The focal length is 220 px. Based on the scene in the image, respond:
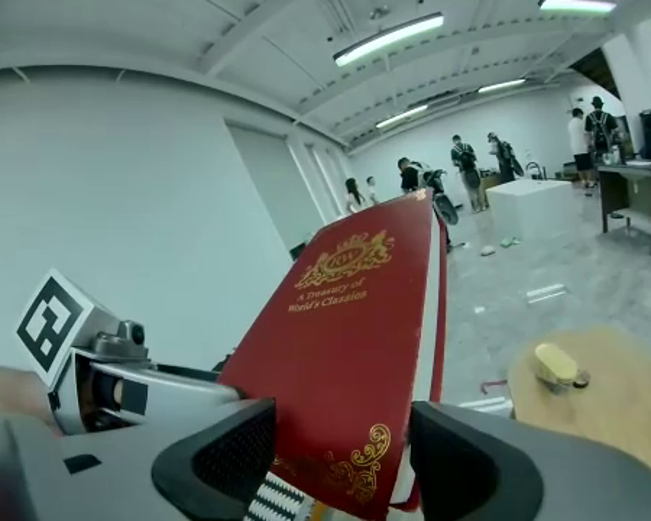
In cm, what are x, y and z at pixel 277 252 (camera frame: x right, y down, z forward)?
(-42.3, -7.3, 191.2)

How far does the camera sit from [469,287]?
69.00 inches

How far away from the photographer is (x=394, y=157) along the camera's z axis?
15.677 ft

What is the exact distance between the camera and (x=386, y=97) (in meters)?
3.703

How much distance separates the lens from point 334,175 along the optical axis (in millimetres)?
4217

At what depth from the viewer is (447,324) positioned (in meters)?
1.444

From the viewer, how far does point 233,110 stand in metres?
2.023

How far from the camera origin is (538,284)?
1.286 meters

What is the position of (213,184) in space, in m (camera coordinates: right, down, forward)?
(-0.831, -0.579, 1.542)

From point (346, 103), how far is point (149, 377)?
4419 millimetres

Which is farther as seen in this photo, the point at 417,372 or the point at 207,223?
the point at 207,223

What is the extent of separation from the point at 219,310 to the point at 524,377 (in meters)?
1.475

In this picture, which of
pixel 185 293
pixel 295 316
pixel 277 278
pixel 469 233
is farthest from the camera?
pixel 469 233

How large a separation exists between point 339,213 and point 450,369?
10.340 ft

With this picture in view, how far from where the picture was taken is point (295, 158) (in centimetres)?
327.4

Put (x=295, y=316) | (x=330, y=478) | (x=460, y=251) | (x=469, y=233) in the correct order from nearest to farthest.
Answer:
(x=330, y=478)
(x=295, y=316)
(x=460, y=251)
(x=469, y=233)

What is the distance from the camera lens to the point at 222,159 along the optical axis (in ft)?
5.550

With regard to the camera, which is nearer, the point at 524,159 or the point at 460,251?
the point at 460,251

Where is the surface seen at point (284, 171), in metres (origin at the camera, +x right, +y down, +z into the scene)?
(-0.551, -1.188, 2.864)

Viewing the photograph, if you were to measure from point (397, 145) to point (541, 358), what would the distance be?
5.296 m

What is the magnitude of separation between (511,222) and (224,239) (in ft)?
10.228

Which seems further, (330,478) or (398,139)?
(398,139)

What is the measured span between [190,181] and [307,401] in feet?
5.539
